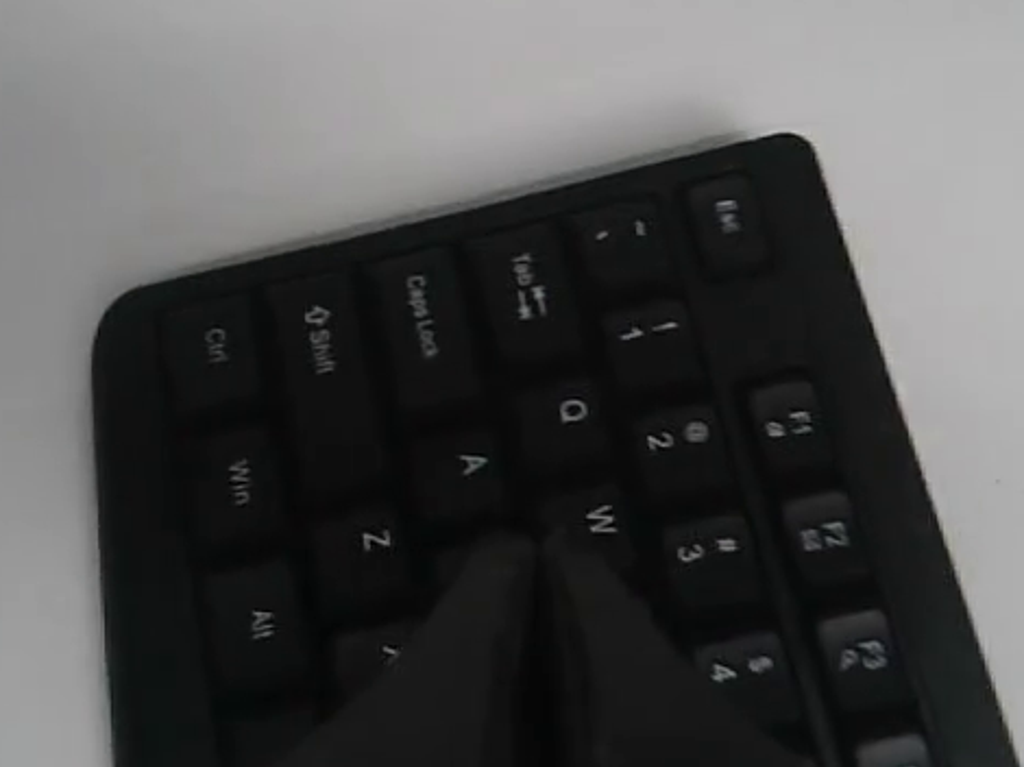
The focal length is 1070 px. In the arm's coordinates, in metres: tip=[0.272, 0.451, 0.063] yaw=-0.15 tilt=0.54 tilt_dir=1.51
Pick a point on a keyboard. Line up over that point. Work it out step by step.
Keyboard: at (332, 434)
Where the gripper would land: (544, 626)
Offset right in the image ~ -0.037 m
Offset up in the image ~ 0.033 m
Image right, in the arm's axes = (cos(yaw), sin(yaw)) = (cos(-0.15), sin(-0.15)) = (0.989, -0.149)
Image up, in the arm's axes = (-sin(yaw), cos(yaw)) = (0.149, 0.989)
Move = offset right * image right + offset up * image up = -0.037 * (0.989, -0.149) + 0.033 * (0.149, 0.989) = (-0.032, 0.038) m
Target = tip + move = (0.272, 0.451) + (-0.032, 0.038) = (0.240, 0.489) m
Distance to move = sqrt((-0.032)**2 + 0.038**2) = 0.050 m
Lined up already (within 0.02 m)? 0.050 >= 0.02, so no
